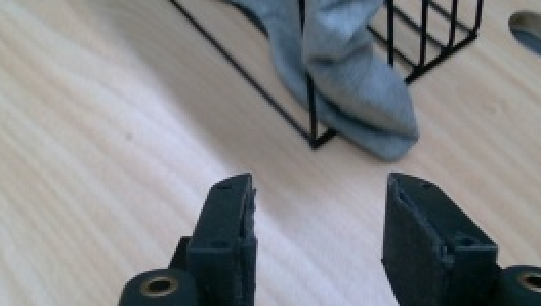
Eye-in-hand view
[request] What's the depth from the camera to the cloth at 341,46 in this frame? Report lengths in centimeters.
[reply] 19.4
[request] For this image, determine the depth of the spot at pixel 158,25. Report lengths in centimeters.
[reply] 27.0
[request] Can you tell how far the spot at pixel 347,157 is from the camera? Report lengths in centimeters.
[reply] 23.8
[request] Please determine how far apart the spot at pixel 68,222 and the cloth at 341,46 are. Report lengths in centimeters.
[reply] 14.2
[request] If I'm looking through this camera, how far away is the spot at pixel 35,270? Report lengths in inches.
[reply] 7.3
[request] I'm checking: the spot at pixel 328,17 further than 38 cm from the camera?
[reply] No
